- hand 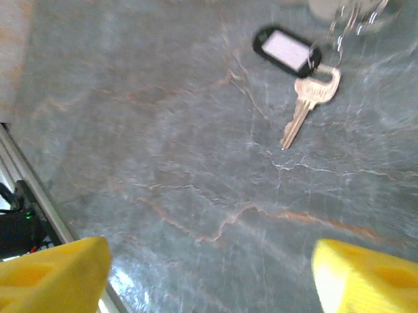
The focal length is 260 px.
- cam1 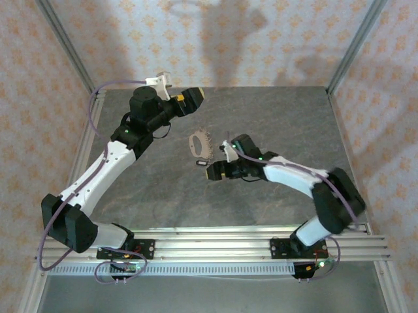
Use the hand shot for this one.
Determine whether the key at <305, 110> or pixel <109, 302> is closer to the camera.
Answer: The key at <305, 110>.
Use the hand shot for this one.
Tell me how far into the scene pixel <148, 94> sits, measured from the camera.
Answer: About 239 mm.
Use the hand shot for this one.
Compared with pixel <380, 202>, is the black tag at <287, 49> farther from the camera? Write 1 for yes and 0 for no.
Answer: 1
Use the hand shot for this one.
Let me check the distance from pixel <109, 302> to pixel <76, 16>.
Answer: About 349 mm.
